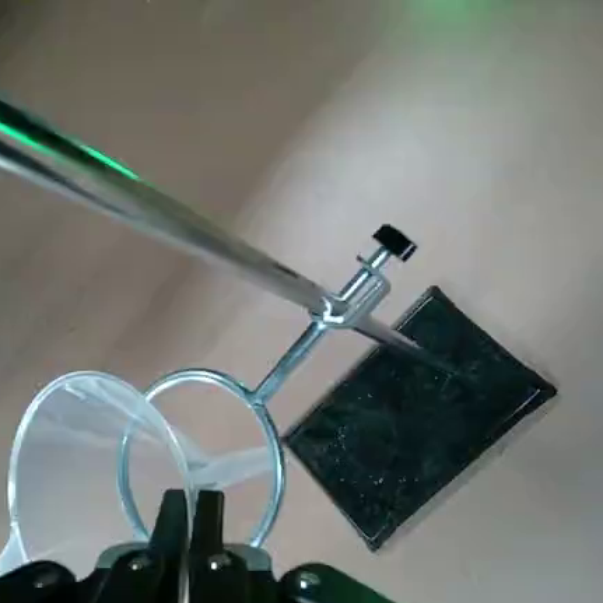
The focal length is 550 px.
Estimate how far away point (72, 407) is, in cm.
21.1
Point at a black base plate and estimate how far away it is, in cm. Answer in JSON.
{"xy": [398, 430], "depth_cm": 48.3}
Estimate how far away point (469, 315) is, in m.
0.477
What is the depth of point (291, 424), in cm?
54.4
